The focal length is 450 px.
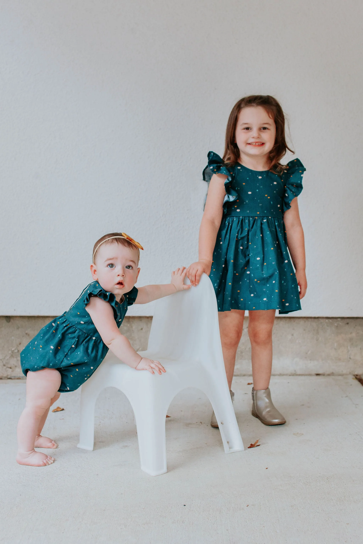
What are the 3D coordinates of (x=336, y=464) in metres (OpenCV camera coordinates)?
(0.42, 0.53, 1.24)

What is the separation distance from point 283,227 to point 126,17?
1097 millimetres

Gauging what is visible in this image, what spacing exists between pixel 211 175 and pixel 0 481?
1099 millimetres

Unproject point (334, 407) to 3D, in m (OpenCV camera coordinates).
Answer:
(0.57, 0.50, 1.69)

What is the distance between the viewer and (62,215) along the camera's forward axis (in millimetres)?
1960

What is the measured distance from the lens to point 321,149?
1940 millimetres

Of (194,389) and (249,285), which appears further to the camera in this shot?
(194,389)

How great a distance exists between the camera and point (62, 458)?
1286mm

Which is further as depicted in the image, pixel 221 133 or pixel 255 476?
pixel 221 133

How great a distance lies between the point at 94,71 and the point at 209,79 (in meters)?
0.48

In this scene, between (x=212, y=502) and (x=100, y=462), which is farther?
(x=100, y=462)

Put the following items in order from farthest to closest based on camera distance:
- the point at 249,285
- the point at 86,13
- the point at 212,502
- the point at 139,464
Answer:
the point at 86,13
the point at 249,285
the point at 139,464
the point at 212,502

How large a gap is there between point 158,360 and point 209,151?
82cm

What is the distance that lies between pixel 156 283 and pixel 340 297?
820 mm

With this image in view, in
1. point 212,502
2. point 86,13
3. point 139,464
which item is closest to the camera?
point 212,502

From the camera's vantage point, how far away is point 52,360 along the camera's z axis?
1.25 metres

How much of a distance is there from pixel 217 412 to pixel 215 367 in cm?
13

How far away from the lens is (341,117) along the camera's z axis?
1.93 metres

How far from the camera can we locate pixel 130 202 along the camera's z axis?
1960mm

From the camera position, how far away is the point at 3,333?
2.06 metres

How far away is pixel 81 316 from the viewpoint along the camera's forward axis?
1.28 metres

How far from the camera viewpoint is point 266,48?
6.18 feet

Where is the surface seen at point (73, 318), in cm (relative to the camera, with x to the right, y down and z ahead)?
(-31, 13, 129)
